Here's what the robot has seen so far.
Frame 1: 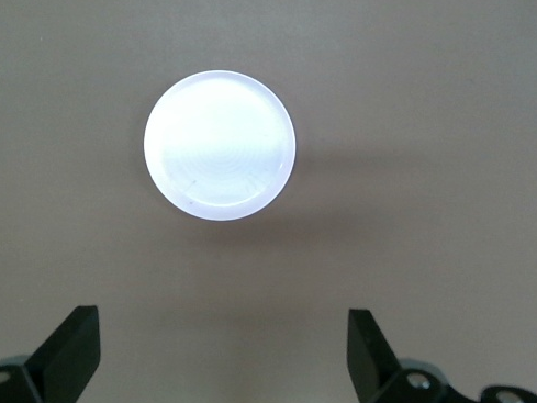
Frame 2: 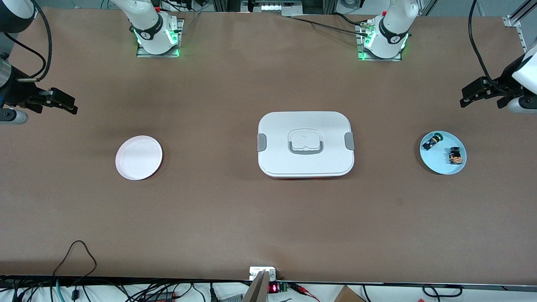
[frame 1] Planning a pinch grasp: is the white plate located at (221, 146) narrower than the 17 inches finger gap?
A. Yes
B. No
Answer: A. Yes
